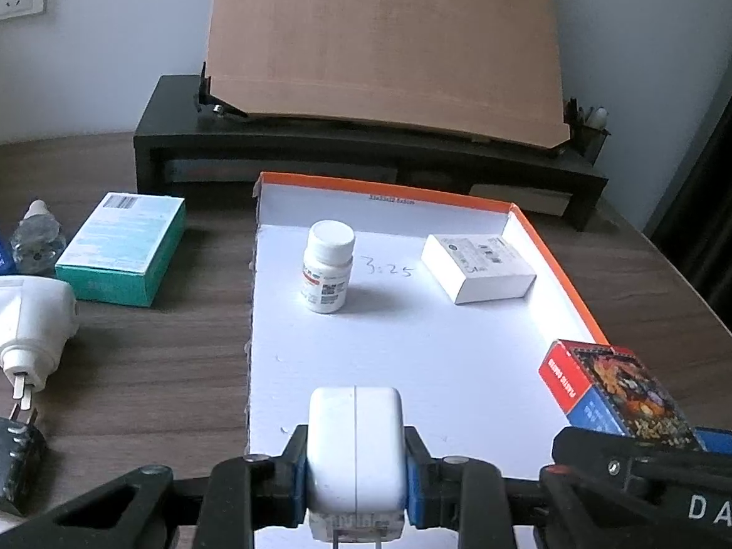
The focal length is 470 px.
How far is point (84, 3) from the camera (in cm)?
37.5
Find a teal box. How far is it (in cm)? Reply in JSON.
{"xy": [124, 257], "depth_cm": 28.7}
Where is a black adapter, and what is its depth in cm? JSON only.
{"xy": [5, 464], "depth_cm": 17.7}
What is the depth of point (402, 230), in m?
0.41
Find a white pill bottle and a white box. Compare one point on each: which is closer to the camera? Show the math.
White pill bottle: at (329, 267), depth ≈ 30.0 cm
White box: at (478, 268), depth ≈ 35.9 cm
Comparison: 30.0 < 35.9
Answer: white pill bottle
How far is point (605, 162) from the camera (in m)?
0.74
